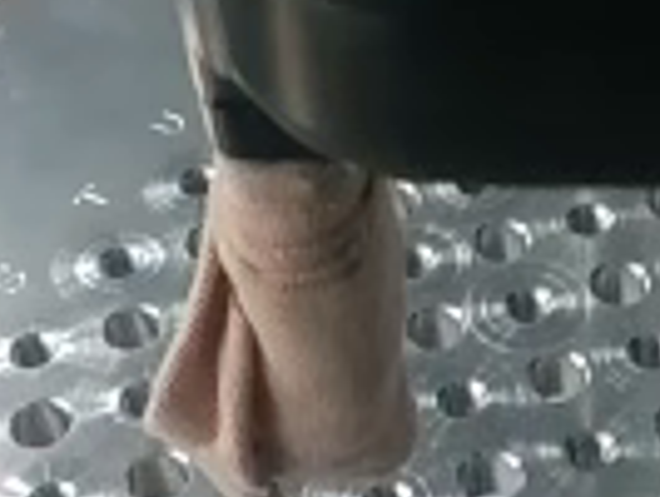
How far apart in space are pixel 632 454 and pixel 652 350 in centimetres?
1.9

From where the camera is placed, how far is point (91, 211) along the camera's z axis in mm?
247

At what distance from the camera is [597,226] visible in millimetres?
231

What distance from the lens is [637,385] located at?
208mm

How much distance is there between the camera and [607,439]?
0.203 meters

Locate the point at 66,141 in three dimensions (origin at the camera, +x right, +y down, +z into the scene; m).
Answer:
(-0.043, -0.017, 0.259)

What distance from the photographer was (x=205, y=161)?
0.252 meters

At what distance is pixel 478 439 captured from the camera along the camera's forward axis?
0.205 m

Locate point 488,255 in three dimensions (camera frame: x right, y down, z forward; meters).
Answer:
(0.024, 0.001, 0.230)

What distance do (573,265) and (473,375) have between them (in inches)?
1.00

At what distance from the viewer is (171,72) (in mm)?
269

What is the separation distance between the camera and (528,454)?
20.3 centimetres

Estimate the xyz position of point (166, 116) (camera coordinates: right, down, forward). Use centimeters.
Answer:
(-2.7, -2.2, 26.1)

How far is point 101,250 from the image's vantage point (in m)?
0.240

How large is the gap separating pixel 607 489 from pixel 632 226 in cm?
5.0
